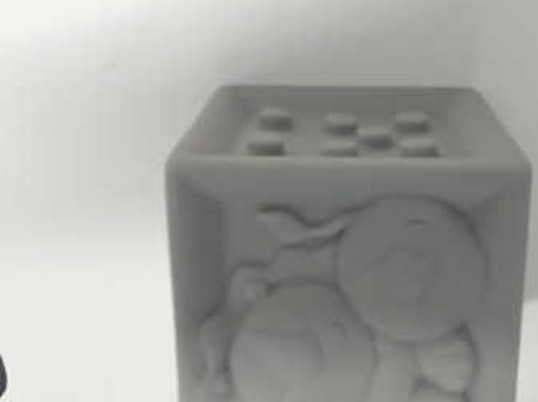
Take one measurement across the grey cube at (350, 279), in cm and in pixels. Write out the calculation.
Physical size ≈ 5.4 cm
Opposite edges: (173, 279), (522, 279)
Size in the image = 522 - 173 = 349 px
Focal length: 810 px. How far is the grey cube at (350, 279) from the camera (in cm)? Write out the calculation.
Distance = focal length * physical size / size in the image = 810 * 5.4 / 349 = 12.5 cm
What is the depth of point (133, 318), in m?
0.186
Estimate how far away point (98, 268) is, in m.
0.182
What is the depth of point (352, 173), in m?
0.121
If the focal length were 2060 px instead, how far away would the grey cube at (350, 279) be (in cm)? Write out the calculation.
Distance = focal length * physical size / size in the image = 2060 * 5.4 / 349 = 31.9 cm
